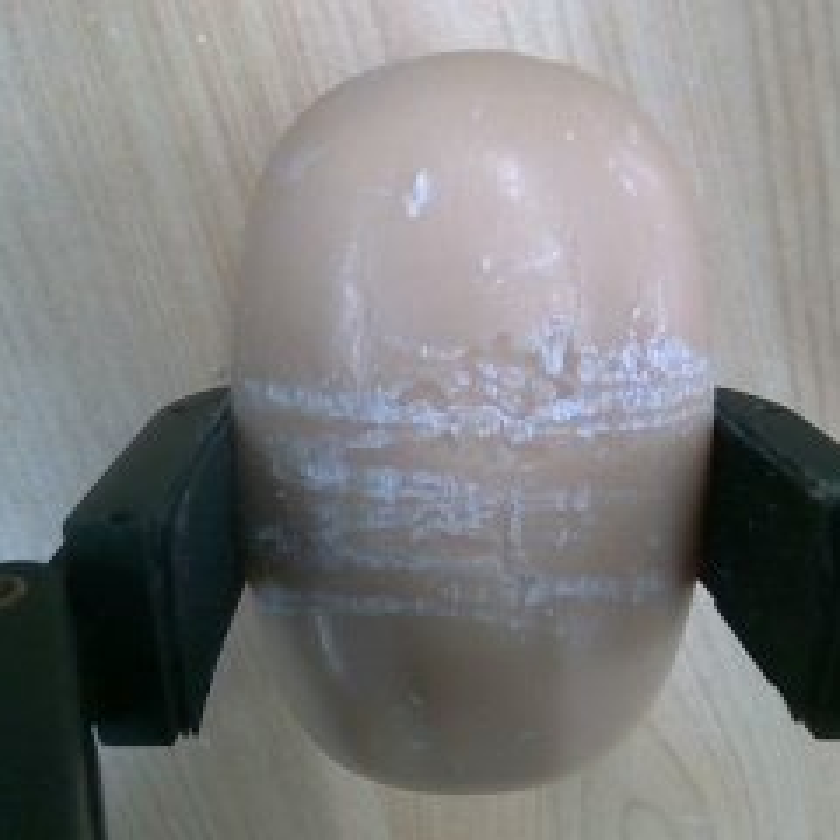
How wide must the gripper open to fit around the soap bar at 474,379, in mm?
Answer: It's about 50 mm across.
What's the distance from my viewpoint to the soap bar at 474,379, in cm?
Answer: Approximately 7 cm.
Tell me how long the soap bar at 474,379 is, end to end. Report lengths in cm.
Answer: close to 8 cm
